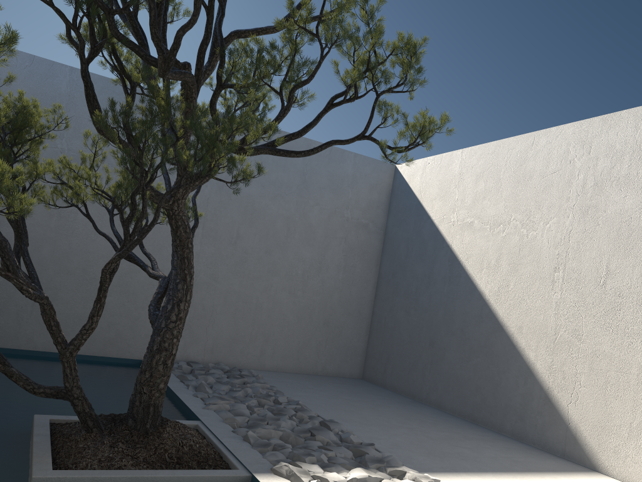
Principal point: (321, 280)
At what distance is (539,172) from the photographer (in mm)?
4980

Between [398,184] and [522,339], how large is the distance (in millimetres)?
2833

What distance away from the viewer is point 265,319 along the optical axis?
6.38 m

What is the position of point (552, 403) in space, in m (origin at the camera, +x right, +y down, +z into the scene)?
(1.87, 0.99, 4.49)

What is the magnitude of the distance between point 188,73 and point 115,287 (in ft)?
12.0

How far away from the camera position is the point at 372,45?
8.11 ft

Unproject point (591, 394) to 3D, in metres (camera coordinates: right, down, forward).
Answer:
(2.05, 0.86, 4.20)

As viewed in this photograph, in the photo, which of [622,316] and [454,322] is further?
[454,322]

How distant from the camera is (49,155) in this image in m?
5.30

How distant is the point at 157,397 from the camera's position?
2904 millimetres

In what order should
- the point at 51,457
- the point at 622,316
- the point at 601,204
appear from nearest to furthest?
the point at 51,457
the point at 622,316
the point at 601,204

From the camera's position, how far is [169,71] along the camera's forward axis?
7.32ft

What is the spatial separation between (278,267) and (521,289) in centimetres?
273

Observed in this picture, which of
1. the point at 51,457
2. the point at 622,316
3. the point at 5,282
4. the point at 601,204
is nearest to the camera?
the point at 51,457

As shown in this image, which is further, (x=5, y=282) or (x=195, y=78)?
(x=5, y=282)

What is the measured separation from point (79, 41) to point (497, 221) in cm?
413

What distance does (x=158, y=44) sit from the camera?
6.94 ft

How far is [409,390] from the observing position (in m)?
6.14

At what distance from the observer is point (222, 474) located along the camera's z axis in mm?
2776

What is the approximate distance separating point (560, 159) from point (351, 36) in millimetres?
3247

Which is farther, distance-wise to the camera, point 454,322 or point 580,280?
point 454,322

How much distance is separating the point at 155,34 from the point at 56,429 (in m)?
2.19

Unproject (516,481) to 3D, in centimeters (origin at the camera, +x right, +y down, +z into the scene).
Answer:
(123, 125, 347)
